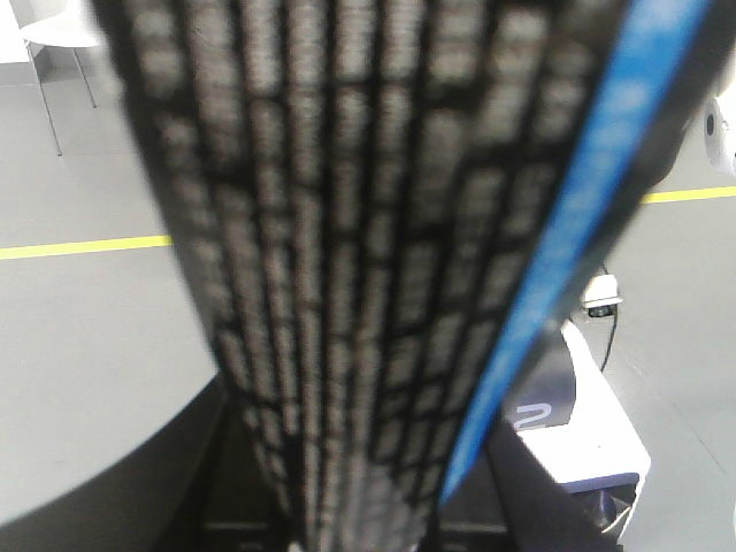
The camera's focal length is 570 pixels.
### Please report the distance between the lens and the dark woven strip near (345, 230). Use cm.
5 centimetres.

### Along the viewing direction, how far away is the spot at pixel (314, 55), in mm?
The spot at pixel (314, 55) sits about 45 millimetres away.

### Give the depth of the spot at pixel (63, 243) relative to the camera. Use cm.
193 centimetres, roughly.

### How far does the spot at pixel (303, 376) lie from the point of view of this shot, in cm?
The camera is 6 centimetres from the spot at pixel (303, 376).

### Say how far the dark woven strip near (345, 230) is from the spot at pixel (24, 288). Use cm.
I get 199 centimetres.

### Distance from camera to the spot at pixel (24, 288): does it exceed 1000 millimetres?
Yes.

